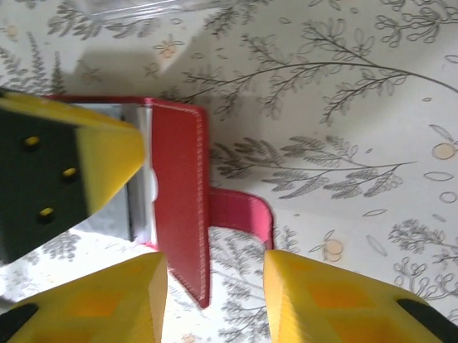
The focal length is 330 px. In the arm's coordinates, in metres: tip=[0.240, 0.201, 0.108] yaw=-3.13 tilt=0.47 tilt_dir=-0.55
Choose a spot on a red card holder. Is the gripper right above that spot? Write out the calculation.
Red card holder: at (187, 205)
Where the gripper would land: (282, 175)
Error right in the picture ≈ -0.042 m
Error up in the picture ≈ -0.011 m
Picture right, in the arm's axes = (cos(yaw), sin(yaw)) = (cos(-3.13), sin(-3.13)) = (-1.000, -0.012)
Picture up, in the arm's axes = (-sin(yaw), cos(yaw)) = (0.012, -1.000)
Move = error right * picture right + error up * picture up = -0.042 * (-1.000, -0.012) + (-0.011) * (0.012, -1.000) = (0.042, 0.012) m
Goal = tip + move = (0.240, 0.201) + (0.042, 0.012) = (0.282, 0.213) m
Distance to move = sqrt(0.042^2 + 0.012^2) = 0.044 m
Lined up (within 0.02 m)? 0.044 >= 0.02, so no
